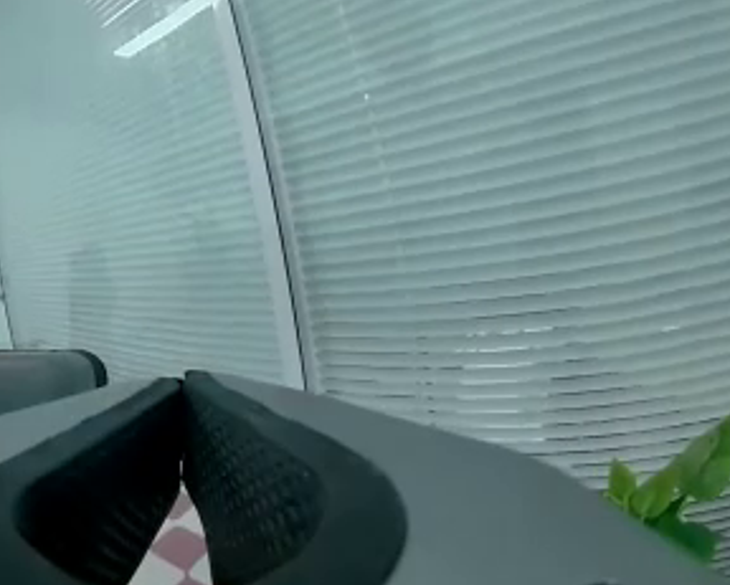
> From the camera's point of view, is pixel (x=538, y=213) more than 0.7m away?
no
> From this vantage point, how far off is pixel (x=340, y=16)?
46.6cm
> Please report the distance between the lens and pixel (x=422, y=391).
59.5cm
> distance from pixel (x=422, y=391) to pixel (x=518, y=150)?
34.1cm
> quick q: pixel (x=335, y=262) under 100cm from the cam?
yes
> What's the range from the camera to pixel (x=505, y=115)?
46.5cm
